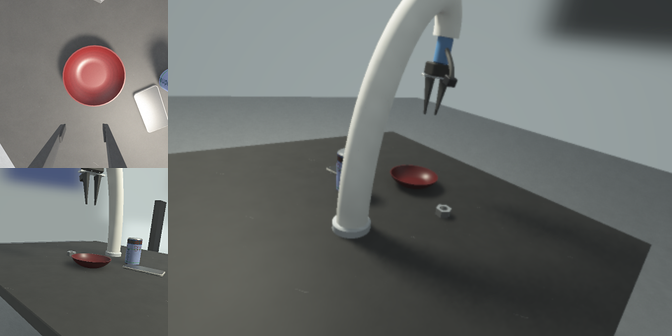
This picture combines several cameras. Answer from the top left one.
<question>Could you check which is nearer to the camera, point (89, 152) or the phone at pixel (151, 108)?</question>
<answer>The phone at pixel (151, 108).</answer>
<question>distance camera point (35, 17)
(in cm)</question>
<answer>31 cm, roughly.</answer>
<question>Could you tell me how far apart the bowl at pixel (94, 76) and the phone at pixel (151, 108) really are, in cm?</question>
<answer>Straight line: 21 cm.</answer>
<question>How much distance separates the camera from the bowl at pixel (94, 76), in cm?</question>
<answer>34 cm.</answer>
